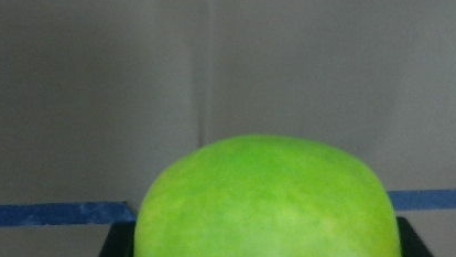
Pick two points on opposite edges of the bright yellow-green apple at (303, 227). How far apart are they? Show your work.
True size ≈ 7.2 cm
Endpoints: (136, 227), (397, 227)
Size in the image = 397 - 136 = 261 px
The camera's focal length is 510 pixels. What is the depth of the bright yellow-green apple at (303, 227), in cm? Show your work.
Distance = focal length · true size / size in the image = 510 · 7.2 / 261 = 14.1 cm
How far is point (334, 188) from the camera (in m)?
0.14
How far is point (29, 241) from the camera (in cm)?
20.2
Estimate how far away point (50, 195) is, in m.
0.20
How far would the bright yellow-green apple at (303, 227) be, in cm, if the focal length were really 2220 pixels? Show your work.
Distance = focal length · true size / size in the image = 2220 · 7.2 / 261 = 61.2 cm
